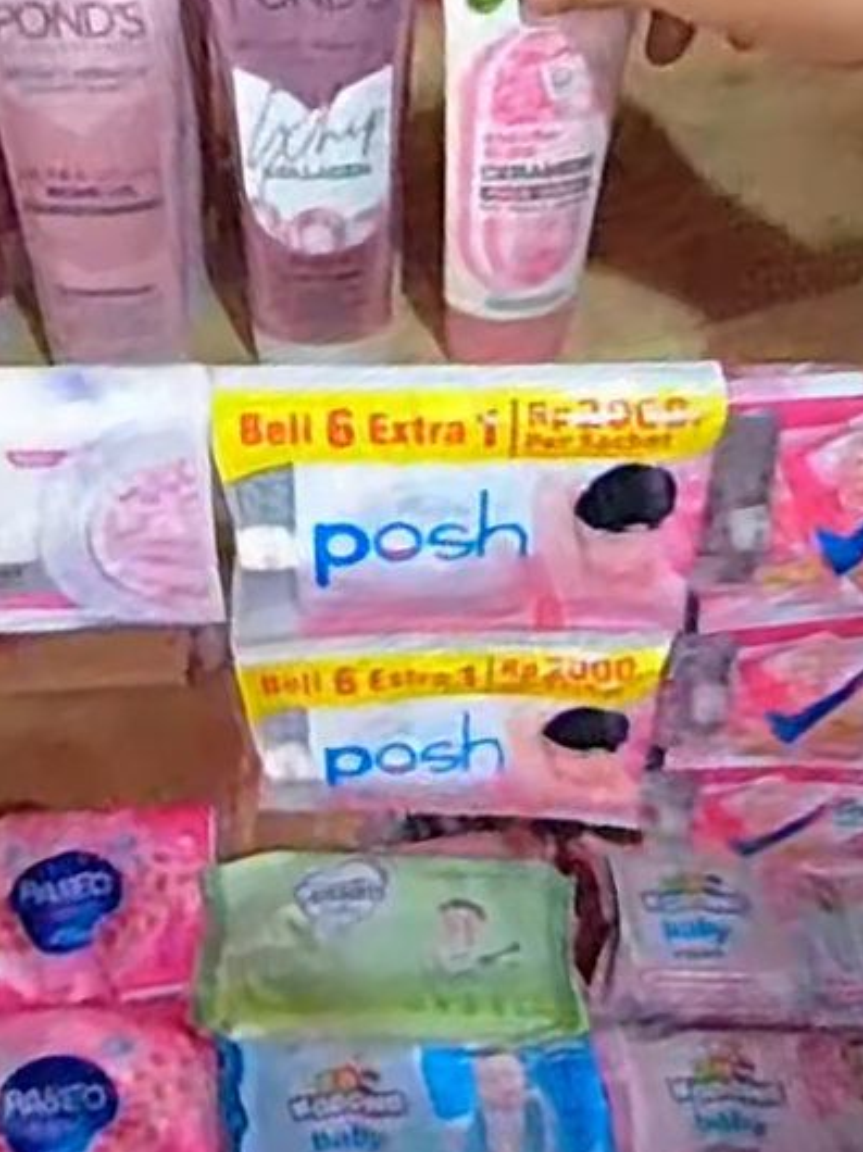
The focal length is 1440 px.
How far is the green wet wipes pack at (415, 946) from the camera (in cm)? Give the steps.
Endpoints: (202, 941), (576, 951)
Real size ≈ 18.3 cm
Size in the image = √((576 - 202)² + (951 - 941)²) = 374 px
Depth = focal length · real size / size in the image = 1440 · 18.3 / 374 = 70.5 cm
